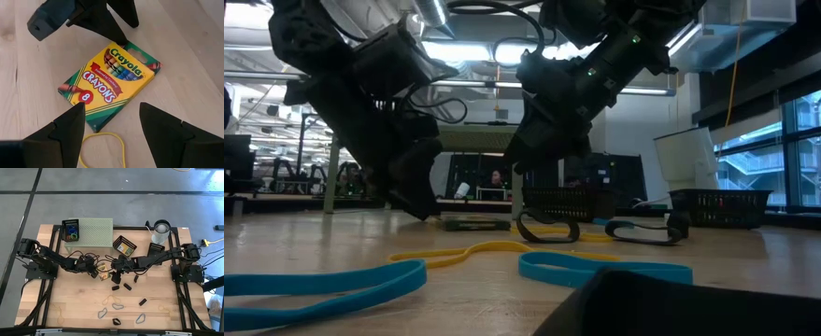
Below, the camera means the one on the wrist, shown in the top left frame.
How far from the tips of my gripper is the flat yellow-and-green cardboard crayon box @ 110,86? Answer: Looks like 7.4 centimeters.
